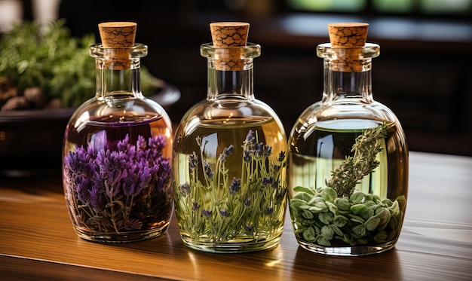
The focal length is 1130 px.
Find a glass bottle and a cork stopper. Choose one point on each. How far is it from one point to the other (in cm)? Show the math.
Glass bottle: at (348, 156), depth ≈ 72.6 cm
Cork stopper: at (348, 44), depth ≈ 72.7 cm
Gap across the image ≈ 7.2 cm
Depth gap = 72.7 - 72.6 = 0.1 cm
Straight-line distance = √(gap across the image² + depth gap²) = √(7.2² + 0.1²) = 7.2 cm
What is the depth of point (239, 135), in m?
0.733
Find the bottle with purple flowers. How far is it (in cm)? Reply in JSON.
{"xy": [229, 156], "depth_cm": 73.1}
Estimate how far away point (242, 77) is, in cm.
74.9
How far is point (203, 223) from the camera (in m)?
0.744
